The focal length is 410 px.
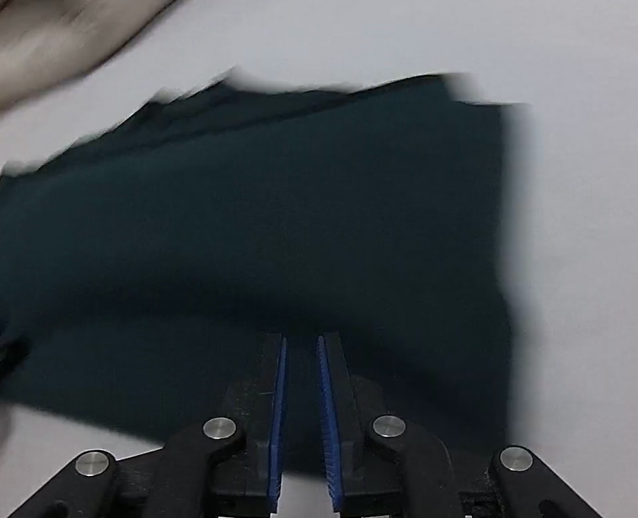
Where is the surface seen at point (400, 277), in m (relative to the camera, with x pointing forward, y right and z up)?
(0.175, 0.035, -0.008)

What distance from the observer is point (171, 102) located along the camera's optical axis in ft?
1.107

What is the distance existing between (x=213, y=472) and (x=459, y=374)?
0.353 feet

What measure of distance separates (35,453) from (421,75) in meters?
0.342

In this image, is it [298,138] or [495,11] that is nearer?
[298,138]

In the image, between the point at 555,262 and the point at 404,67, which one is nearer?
the point at 555,262

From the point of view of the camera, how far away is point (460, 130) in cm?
22.4

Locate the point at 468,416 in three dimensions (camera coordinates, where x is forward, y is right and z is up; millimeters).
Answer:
(139, 56, -59)

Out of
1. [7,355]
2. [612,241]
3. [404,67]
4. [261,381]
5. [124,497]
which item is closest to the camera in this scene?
[124,497]

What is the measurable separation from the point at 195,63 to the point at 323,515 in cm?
42.9

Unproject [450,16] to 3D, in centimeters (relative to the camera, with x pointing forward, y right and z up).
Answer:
(32.5, 12.5, 22.4)

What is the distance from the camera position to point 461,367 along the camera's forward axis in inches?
5.87

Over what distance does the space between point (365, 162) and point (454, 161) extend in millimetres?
48

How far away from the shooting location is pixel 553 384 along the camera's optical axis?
0.140 m

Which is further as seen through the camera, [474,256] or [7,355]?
[7,355]

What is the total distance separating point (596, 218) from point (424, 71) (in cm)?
17.0

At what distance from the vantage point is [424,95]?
248 mm

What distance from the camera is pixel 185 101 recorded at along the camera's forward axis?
1.068 ft

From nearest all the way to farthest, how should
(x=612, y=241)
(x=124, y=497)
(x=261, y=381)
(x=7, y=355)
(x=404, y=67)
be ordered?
(x=124, y=497), (x=261, y=381), (x=612, y=241), (x=7, y=355), (x=404, y=67)

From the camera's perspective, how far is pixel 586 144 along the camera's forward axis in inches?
7.90

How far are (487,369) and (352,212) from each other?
96 mm

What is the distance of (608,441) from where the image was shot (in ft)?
0.391

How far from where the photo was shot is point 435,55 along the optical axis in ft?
0.950
